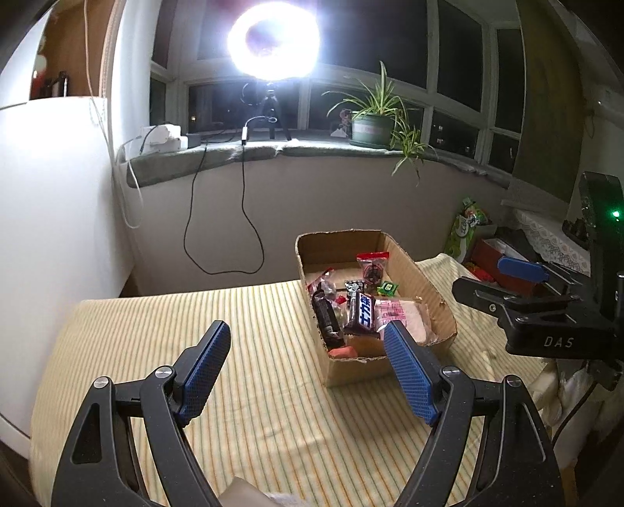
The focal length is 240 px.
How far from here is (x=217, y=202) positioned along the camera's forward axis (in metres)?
0.59

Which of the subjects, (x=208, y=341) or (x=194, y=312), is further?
(x=194, y=312)

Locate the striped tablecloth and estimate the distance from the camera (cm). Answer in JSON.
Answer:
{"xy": [249, 343], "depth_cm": 29.2}

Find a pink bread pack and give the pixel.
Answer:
(405,316)

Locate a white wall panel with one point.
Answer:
(51, 203)

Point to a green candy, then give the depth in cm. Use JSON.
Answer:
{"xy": [387, 288], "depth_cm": 34.6}

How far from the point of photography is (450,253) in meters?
0.90

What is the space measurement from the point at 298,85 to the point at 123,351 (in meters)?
1.41

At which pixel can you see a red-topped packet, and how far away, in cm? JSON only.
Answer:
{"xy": [372, 265], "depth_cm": 36.7}

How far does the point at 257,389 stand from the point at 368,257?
263mm

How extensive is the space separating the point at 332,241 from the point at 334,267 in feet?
0.15

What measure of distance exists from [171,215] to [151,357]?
0.44m

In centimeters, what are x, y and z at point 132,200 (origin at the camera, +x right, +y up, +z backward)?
(-48.2, 16.0, -51.5)

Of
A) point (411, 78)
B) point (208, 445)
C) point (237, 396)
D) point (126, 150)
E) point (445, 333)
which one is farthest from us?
point (411, 78)

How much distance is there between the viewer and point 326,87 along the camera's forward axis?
1113mm

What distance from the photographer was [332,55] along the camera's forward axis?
1015 mm

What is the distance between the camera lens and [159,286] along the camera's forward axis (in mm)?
669

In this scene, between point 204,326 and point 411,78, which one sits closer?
point 204,326

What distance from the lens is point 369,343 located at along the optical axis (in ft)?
0.83

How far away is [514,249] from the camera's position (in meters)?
0.75

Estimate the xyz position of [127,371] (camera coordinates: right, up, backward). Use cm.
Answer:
(-23.5, -14.6, -22.0)

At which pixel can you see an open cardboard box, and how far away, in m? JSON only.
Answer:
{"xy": [413, 268], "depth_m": 0.350}

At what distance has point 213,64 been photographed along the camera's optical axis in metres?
0.89
